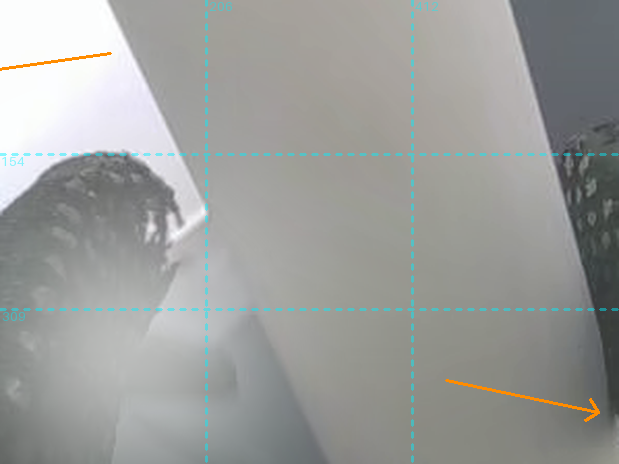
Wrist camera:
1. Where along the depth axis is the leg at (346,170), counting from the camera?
~2.7 inches
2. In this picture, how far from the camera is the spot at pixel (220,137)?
~2.7 inches
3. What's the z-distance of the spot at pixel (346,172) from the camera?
~2.7 inches
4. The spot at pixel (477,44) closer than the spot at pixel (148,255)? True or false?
True
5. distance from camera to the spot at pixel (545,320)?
~2.9 inches
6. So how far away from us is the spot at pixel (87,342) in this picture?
~2.9 inches
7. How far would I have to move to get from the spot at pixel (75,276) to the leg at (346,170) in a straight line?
~1.1 inches
